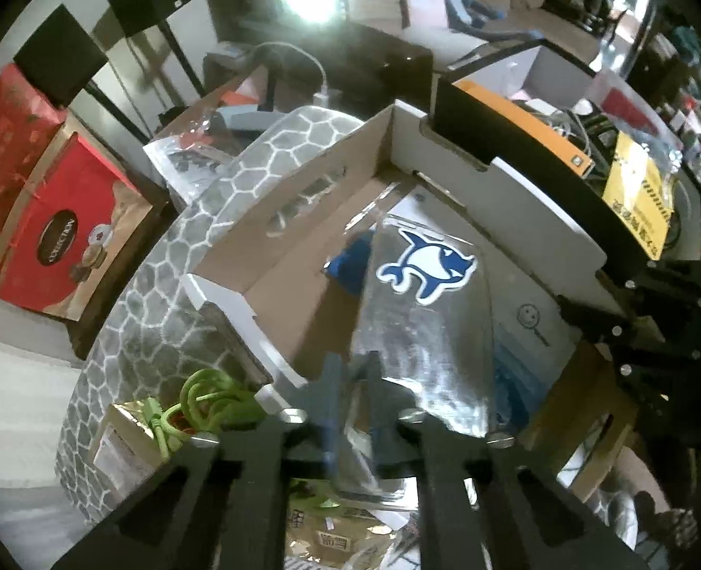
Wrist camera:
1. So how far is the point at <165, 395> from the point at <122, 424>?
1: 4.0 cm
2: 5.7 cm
2
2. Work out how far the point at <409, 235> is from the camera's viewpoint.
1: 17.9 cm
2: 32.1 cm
1
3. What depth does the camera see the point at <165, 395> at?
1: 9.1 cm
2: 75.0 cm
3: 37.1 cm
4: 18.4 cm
4
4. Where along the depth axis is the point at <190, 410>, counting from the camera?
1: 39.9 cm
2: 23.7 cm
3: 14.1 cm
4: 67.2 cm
3
